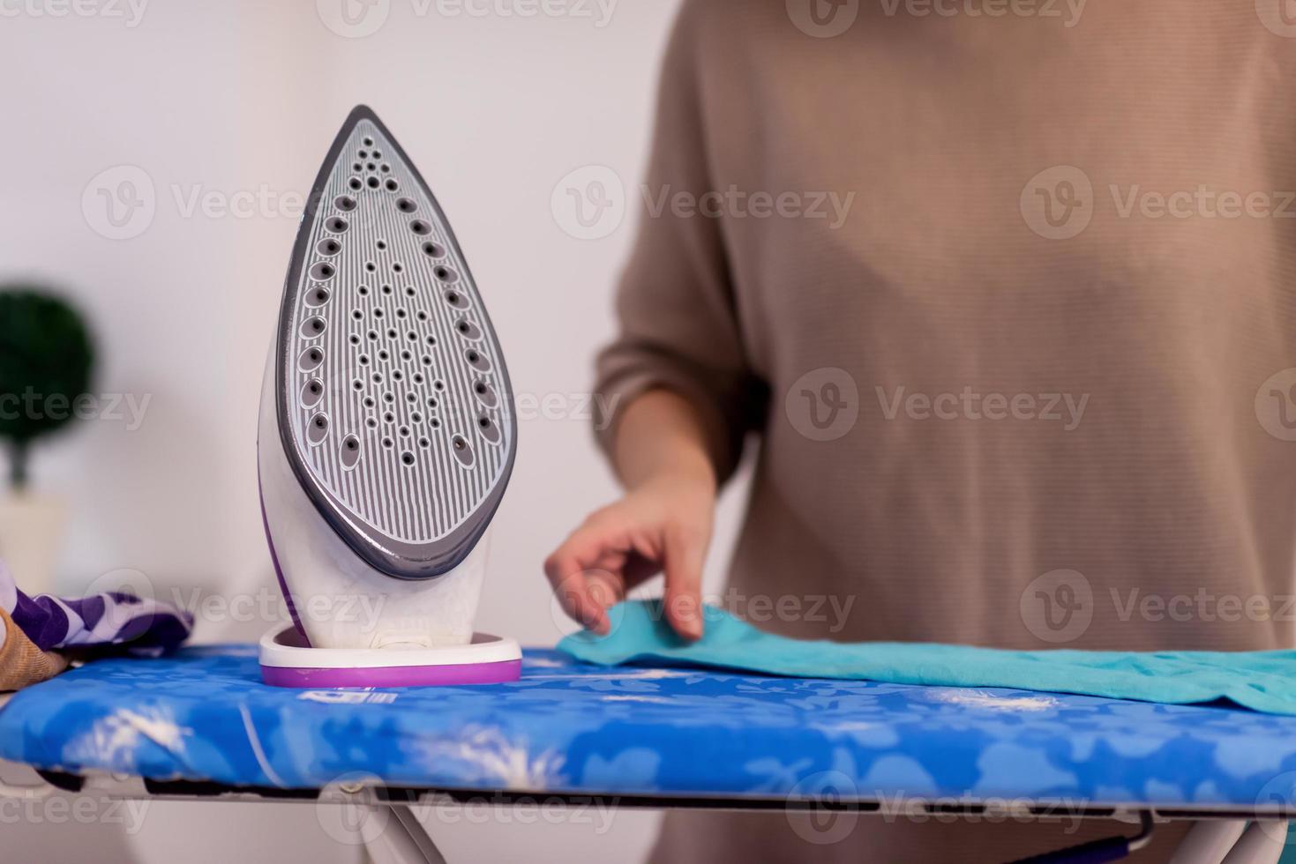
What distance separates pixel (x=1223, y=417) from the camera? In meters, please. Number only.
1.078
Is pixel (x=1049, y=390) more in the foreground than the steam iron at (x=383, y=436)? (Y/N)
N.
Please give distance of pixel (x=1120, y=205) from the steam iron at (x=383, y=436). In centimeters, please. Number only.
57.6
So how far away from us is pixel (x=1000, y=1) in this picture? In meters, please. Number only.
1.144
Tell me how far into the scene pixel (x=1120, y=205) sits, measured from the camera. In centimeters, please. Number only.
108.5
